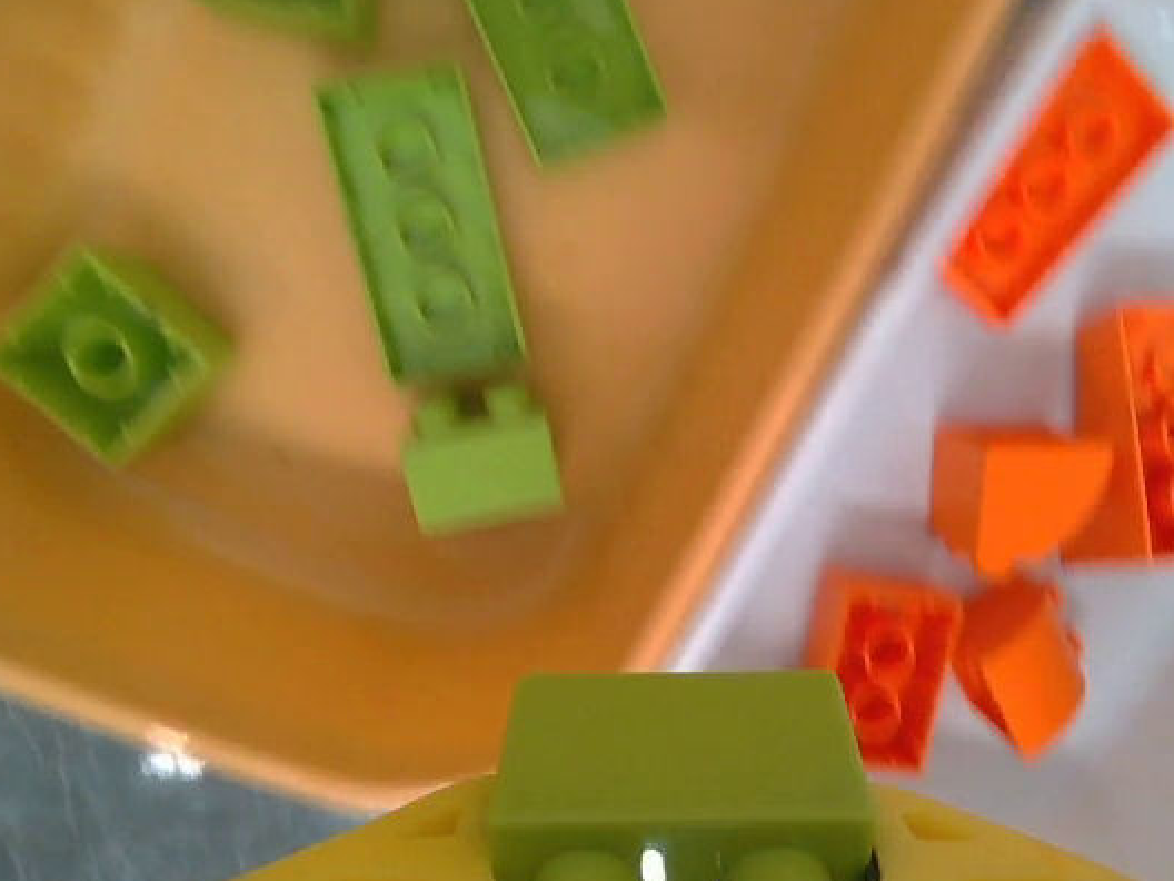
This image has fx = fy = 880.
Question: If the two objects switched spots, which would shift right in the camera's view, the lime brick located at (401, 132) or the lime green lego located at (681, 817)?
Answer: the lime brick

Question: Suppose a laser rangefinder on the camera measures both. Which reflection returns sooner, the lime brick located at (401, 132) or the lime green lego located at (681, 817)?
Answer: the lime green lego

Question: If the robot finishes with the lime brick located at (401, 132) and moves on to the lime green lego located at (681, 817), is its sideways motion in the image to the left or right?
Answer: right

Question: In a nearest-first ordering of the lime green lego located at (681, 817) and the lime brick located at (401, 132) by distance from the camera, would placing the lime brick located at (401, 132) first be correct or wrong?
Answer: wrong

